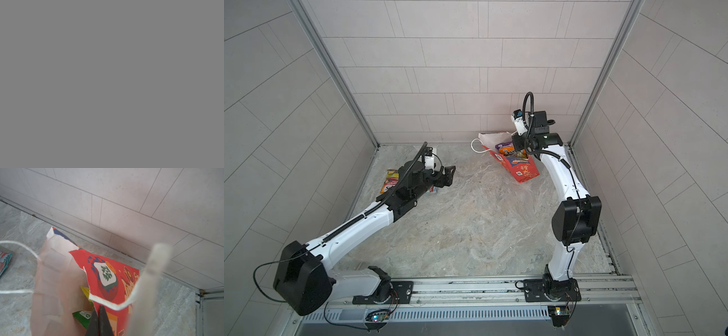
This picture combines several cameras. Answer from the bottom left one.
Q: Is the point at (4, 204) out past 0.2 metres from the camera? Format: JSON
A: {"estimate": true}
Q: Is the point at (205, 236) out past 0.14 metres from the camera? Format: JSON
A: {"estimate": true}
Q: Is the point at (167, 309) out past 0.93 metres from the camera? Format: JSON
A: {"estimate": false}
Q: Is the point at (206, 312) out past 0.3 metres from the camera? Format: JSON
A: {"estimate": true}
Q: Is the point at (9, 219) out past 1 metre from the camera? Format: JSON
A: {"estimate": false}
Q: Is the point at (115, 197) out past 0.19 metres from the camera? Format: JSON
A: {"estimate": true}
